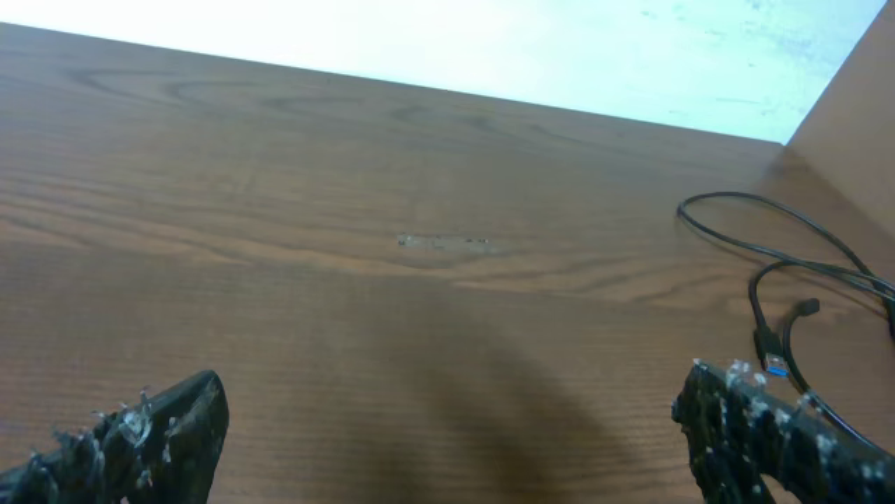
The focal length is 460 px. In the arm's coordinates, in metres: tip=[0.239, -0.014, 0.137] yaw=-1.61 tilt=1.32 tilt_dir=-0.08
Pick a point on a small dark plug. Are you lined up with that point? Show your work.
Small dark plug: pixel (772, 354)
Spot straight below the gripper: below the picture
Gap right in the picture ~ 0.265 m
Gap up in the picture ~ 0.158 m
Picture right, in the arm's axes = (cos(yaw), sin(yaw)) = (cos(-1.61), sin(-1.61)) = (-0.039, -0.999)
Picture up, in the arm's axes = (-sin(yaw), cos(yaw)) = (0.999, -0.039)
Move = gap right * picture right + gap up * picture up = 0.265 * (-0.039, -0.999) + 0.158 * (0.999, -0.039) = (0.148, -0.271) m
Target = tip + move = (0.239, -0.014) + (0.148, -0.271) = (0.387, -0.285) m
Distance to move = sqrt(0.148**2 + (-0.271)**2) = 0.309 m
Lined up (within 0.02 m)? 0.309 >= 0.02, so no
